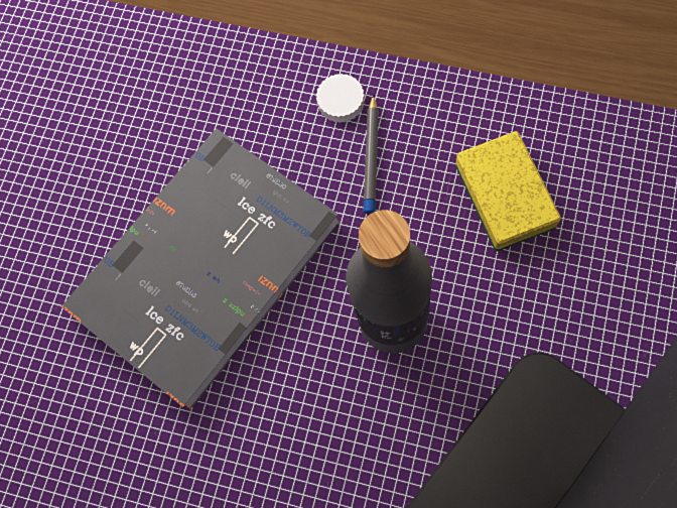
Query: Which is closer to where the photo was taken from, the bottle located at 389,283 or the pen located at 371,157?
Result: the bottle
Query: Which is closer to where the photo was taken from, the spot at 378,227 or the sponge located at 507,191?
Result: the spot at 378,227
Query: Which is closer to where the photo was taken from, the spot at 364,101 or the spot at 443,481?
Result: the spot at 443,481
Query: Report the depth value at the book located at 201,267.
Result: 666 millimeters
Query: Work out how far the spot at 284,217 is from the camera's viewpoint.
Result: 672 millimeters
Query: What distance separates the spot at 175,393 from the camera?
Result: 635 millimeters
